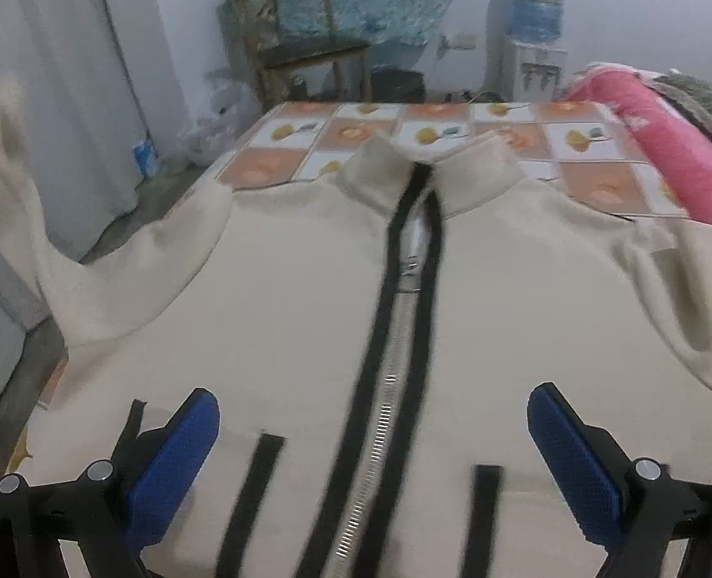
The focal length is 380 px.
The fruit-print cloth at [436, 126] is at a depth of 0.482m.
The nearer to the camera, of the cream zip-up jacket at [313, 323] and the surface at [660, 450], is the surface at [660, 450].
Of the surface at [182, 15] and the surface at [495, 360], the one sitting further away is the surface at [182, 15].
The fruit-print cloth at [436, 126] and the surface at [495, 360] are 0.369m apart.
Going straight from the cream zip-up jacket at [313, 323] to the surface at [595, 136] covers 0.437m.
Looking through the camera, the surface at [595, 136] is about 0.404m away.
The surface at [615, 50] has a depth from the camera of 1.287m.
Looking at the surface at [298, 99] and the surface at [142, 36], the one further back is the surface at [298, 99].
